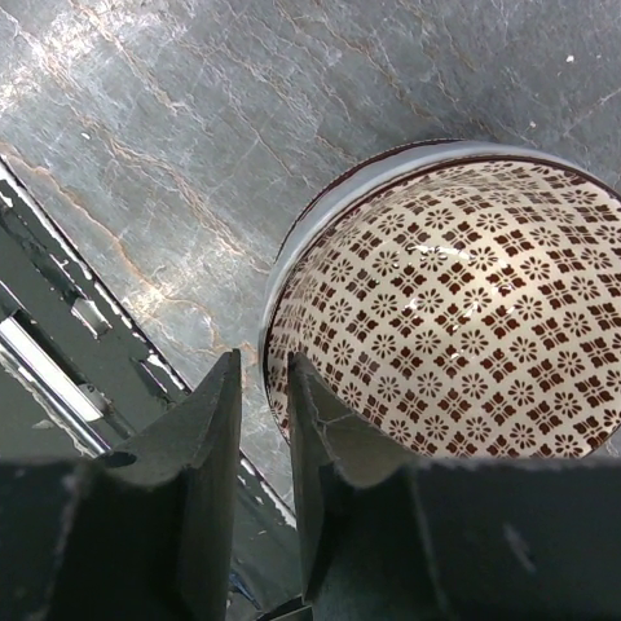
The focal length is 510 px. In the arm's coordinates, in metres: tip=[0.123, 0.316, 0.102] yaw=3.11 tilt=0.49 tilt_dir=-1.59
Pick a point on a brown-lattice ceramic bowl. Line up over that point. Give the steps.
Brown-lattice ceramic bowl: pixel (475, 298)
Where the gripper would land: (266, 270)
Offset right in the image ≈ 0.077 m
Offset up in the image ≈ 0.007 m (as if seen from straight overhead; perspective puts the point's pixel below the landing spot)
Image right, in the arm's axes = (cos(yaw), sin(yaw)) = (cos(3.11), sin(3.11)) = (-1.000, 0.032)
Image up, in the arm's axes = (-sin(yaw), cos(yaw)) = (-0.032, -1.000)
Move = offset right × image right + offset up × image up = 0.077 × (-1.000, 0.032) + 0.007 × (-0.032, -1.000) = (-0.077, -0.005) m
Target = tip + move = (0.123, 0.316) + (-0.077, -0.005) = (0.046, 0.311) m
Length of the move = √((-0.077)² + (-0.005)²) = 0.077 m
Already lined up (within 0.02 m)? 0.077 ≥ 0.02, so no
